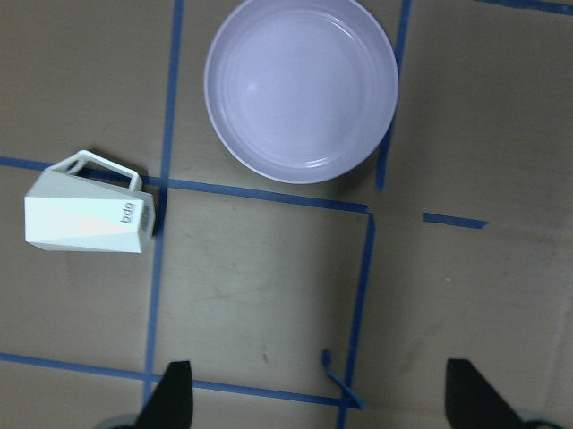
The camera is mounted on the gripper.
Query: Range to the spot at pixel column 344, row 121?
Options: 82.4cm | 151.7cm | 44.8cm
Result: 44.8cm
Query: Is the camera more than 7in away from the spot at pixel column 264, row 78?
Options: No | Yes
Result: Yes
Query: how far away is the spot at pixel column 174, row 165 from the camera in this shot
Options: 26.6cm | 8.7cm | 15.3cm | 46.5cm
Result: 46.5cm
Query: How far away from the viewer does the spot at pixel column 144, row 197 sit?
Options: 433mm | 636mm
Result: 433mm
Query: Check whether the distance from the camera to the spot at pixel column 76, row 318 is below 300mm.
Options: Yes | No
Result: No
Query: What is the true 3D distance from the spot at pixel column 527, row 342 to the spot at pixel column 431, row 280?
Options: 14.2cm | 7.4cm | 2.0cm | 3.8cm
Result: 14.2cm
